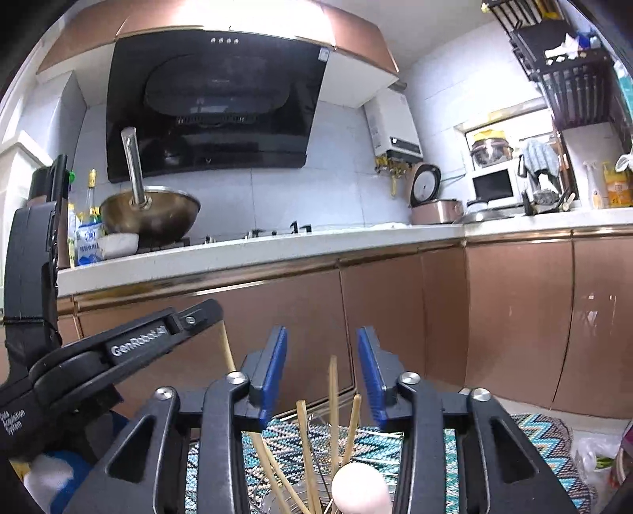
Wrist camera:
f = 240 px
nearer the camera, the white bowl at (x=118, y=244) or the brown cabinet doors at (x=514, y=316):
the white bowl
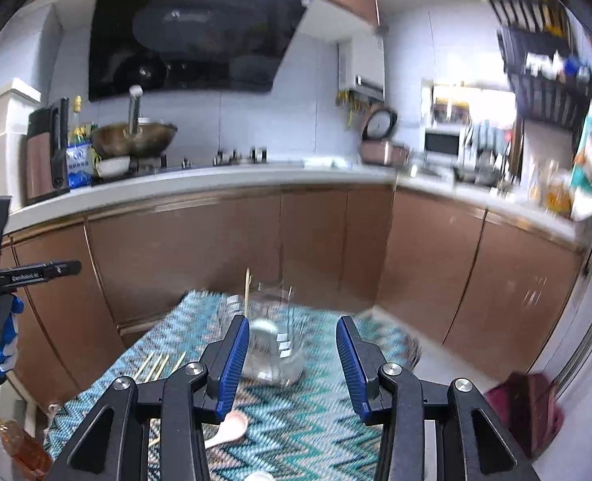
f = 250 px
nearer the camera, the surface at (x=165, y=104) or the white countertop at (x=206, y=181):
the white countertop at (x=206, y=181)
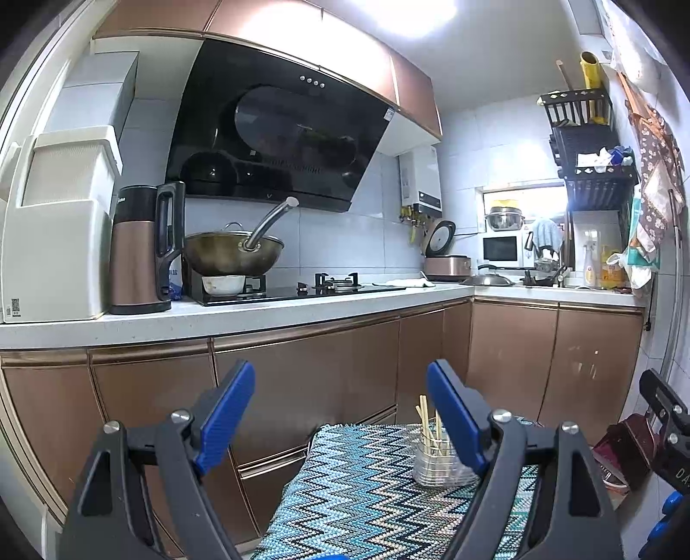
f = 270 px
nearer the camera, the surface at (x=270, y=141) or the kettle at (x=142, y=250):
the kettle at (x=142, y=250)
